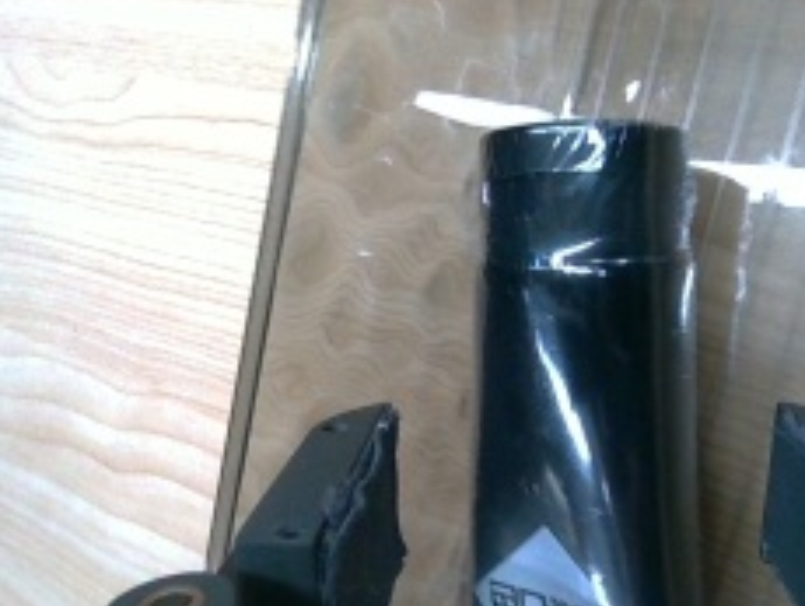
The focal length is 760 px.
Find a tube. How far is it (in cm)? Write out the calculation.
Position in the image: (582, 506)
Edges: (478, 483), (692, 476)
Size in pixels = √((692 - 478)² + (483 - 476)²) = 214 px
Physical size ≈ 3.8 cm
Distance = focal length · physical size / size in pixels = 760 · 3.8 / 214 = 13.5 cm
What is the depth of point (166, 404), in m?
0.241
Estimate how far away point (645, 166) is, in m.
0.124
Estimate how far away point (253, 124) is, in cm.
21.6
